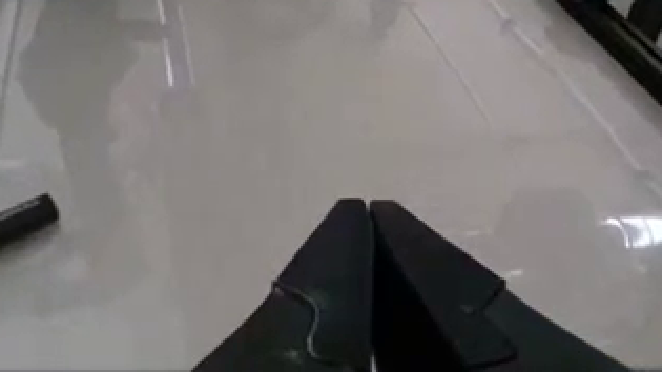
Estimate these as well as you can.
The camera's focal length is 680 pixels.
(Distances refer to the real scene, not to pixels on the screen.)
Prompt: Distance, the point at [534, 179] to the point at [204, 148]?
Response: approximately 17.8 centimeters

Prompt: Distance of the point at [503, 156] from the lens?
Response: approximately 38.6 centimeters

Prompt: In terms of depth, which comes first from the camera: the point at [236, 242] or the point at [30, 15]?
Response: the point at [236, 242]

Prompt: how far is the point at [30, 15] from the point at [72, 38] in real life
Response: approximately 4.1 centimeters

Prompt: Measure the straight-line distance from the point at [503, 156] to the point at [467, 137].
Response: approximately 2.3 centimeters

